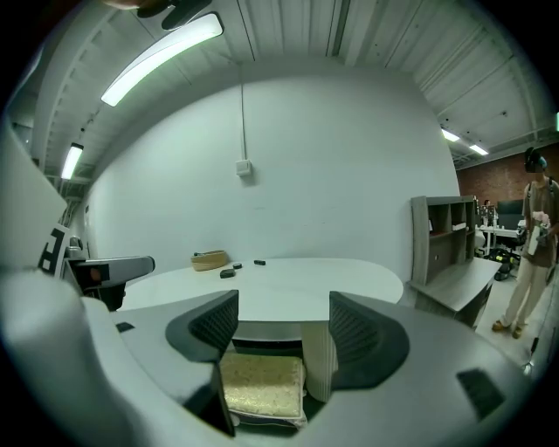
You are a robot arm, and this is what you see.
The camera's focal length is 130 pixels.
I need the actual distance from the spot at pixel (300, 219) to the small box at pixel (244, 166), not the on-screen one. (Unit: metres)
0.477 metres or so.
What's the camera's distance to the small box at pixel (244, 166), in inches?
29.9 inches or so.
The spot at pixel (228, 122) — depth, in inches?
Roughly 31.5 inches from the viewpoint.
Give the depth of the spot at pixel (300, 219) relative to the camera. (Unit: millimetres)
Estimated at 785 millimetres.
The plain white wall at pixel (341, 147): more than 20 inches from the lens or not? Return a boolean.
true
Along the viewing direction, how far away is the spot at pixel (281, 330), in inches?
Around 31.9 inches.
